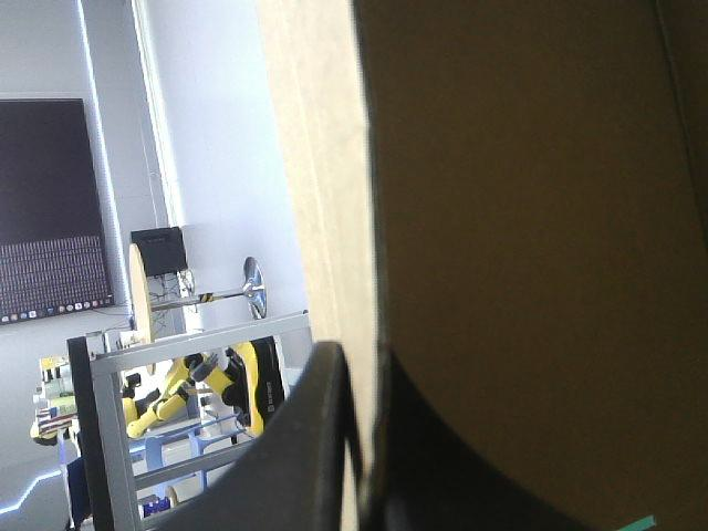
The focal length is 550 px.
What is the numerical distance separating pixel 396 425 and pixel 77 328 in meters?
3.91

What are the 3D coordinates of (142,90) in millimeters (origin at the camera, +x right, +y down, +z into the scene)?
(-1438, -1029, 3824)

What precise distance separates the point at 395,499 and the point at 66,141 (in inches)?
159.15

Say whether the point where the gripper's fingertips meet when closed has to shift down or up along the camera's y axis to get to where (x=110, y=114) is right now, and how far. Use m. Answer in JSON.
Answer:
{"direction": "up", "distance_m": 0.864}

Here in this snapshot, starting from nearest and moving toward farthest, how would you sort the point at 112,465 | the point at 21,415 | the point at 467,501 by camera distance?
the point at 467,501 < the point at 112,465 < the point at 21,415

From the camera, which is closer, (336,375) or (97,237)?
(336,375)

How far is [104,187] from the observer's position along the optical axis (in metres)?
3.67

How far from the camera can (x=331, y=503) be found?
0.06 m

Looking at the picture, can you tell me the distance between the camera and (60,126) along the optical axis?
3.59 metres

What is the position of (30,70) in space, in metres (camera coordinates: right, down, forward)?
(-2.037, -1.075, 3.532)

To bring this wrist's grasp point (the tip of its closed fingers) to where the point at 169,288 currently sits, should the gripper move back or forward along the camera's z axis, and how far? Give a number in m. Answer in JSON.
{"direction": "forward", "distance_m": 3.615}

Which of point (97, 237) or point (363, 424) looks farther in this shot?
point (97, 237)

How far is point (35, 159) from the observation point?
3514 mm

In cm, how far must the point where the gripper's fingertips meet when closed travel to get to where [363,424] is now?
2.8

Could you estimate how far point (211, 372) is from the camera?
289.5 cm

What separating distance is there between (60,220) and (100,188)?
12.53 inches

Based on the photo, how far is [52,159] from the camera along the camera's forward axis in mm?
3554

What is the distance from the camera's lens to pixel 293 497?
2.53 inches

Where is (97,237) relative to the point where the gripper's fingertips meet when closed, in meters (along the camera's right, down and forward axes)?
(-1.655, -0.038, 3.501)

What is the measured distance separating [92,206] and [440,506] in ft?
12.98

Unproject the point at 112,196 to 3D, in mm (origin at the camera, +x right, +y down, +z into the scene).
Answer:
(-1575, -279, 3658)

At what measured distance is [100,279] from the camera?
3.60 metres

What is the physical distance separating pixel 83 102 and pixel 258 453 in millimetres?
4100

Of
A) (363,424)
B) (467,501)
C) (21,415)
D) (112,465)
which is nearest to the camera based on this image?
(467,501)

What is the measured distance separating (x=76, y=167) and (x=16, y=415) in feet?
5.15

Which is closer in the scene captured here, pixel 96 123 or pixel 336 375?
pixel 336 375

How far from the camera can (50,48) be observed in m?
3.59
